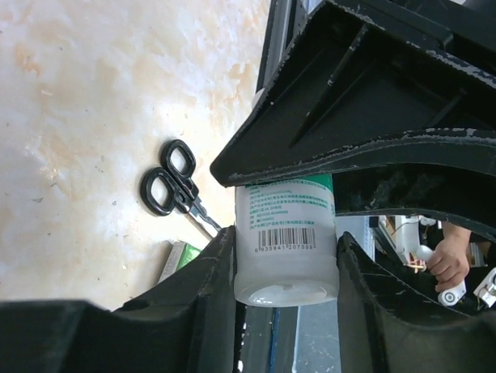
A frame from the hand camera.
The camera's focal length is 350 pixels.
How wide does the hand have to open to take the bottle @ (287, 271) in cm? Close to 3.5 centimetres.
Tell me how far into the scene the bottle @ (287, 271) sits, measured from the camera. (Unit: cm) It's roughly 11.4 centimetres from the lens.
